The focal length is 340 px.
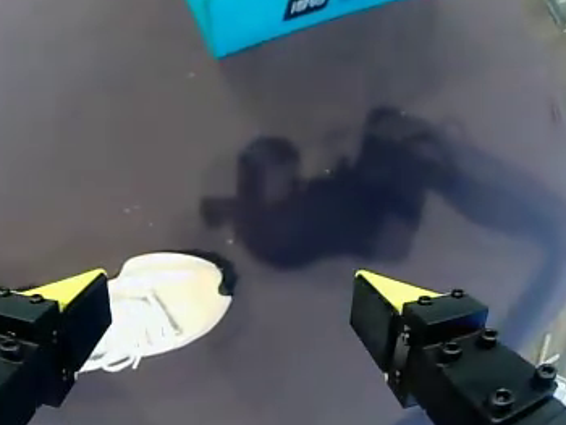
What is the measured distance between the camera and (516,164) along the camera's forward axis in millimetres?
438

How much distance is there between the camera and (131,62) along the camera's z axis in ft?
1.119

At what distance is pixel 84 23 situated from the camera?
1.066 feet

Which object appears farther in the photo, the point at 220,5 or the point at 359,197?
the point at 359,197

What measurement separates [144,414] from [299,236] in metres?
0.321

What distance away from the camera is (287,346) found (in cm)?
39.8

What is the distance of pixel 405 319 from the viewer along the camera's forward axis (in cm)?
8.7

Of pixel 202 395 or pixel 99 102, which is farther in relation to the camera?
pixel 202 395

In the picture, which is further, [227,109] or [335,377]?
[335,377]

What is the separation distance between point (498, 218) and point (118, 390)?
575mm

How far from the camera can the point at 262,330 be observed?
392 mm

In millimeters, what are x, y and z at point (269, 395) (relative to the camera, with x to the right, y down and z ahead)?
(-9, 241, 402)

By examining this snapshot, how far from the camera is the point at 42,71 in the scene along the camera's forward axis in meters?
0.322

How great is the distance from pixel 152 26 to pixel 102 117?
0.127 meters

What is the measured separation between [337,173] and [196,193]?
0.161 meters

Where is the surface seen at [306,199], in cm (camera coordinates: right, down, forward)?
(2.7, -1.4, 38.7)

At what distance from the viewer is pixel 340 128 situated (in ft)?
1.269

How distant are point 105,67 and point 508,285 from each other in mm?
655

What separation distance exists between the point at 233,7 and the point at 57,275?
36.4 centimetres

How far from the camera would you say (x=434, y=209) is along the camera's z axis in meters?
0.415

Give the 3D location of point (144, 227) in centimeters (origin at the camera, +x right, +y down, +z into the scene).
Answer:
(-15.3, 2.0, 36.1)
